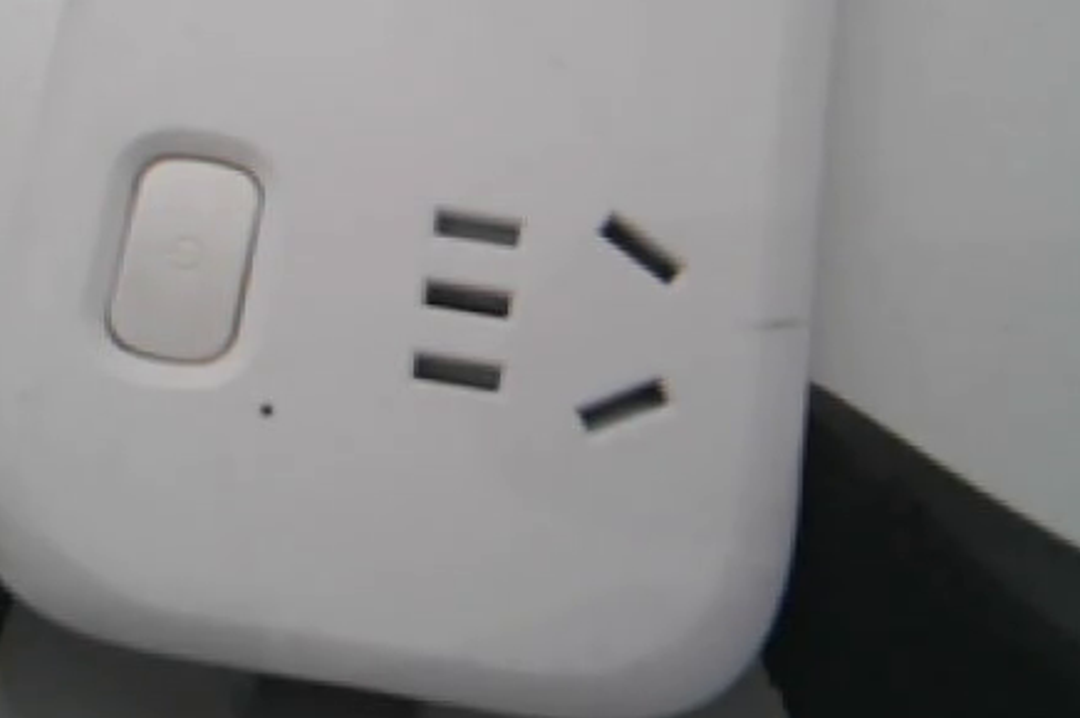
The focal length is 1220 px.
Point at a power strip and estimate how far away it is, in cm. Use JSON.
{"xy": [400, 555], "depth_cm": 9.3}
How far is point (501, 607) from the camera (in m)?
0.09
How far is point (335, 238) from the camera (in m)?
0.10
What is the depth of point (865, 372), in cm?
13.2
